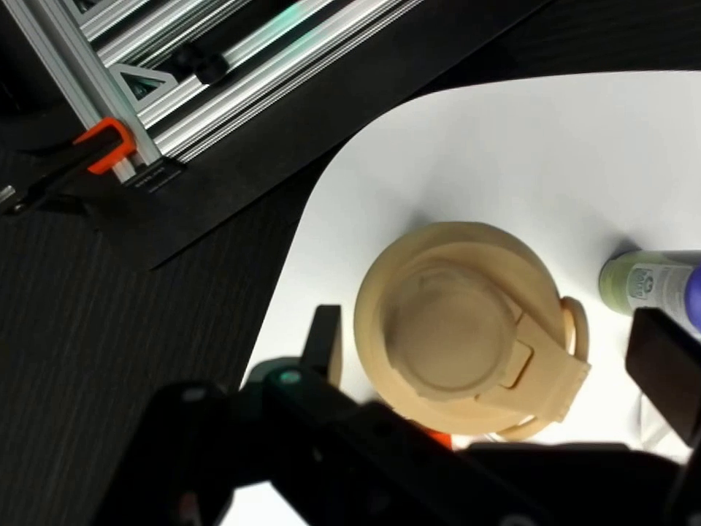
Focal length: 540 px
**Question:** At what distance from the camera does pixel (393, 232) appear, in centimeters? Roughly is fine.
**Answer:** Somewhere near 42 cm.

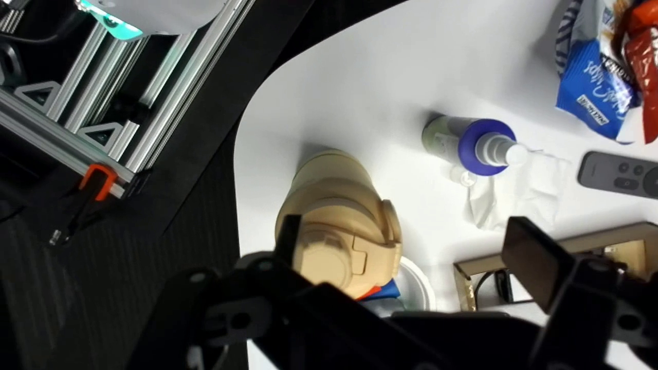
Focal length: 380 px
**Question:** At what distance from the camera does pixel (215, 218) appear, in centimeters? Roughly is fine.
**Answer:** Somewhere near 125 cm.

